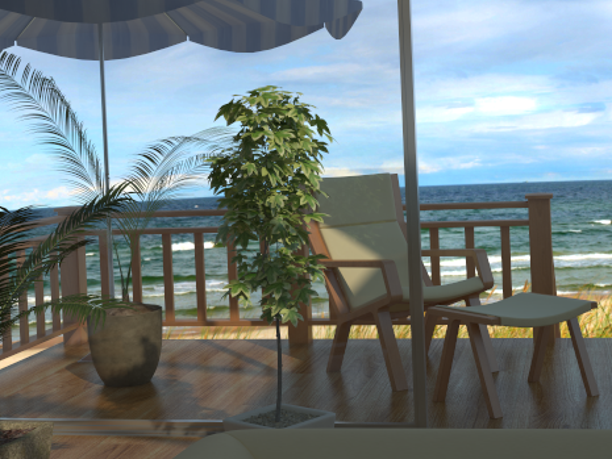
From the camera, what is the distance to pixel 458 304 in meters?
11.1

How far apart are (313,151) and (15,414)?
1840 millimetres

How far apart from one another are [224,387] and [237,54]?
137 cm

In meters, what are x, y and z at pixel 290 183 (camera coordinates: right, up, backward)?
(-0.06, 0.17, -4.19)

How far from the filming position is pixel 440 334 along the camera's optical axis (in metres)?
11.1

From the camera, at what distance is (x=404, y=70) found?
4.58 metres

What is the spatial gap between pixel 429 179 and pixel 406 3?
21.4 feet

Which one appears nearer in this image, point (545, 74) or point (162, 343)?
point (162, 343)

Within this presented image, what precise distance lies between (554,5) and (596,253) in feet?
7.70

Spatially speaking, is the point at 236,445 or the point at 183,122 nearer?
the point at 236,445

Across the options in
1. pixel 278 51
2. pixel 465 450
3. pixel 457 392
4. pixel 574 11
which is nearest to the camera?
pixel 465 450

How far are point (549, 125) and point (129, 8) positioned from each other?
673 cm

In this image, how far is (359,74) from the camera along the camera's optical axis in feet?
15.2

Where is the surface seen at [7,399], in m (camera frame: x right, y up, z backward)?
(-1.28, -0.72, -5.12)

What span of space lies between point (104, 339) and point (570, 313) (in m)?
2.01

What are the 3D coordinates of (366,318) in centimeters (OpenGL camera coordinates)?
(24, -36, -472)

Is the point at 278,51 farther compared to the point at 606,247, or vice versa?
the point at 606,247

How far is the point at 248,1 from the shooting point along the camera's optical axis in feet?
15.4

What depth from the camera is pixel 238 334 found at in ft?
15.9

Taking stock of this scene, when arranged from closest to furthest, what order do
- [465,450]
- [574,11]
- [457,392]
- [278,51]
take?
[465,450]
[278,51]
[457,392]
[574,11]

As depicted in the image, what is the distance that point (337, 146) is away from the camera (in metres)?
4.68

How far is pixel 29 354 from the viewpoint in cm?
508

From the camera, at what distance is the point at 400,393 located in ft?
15.5
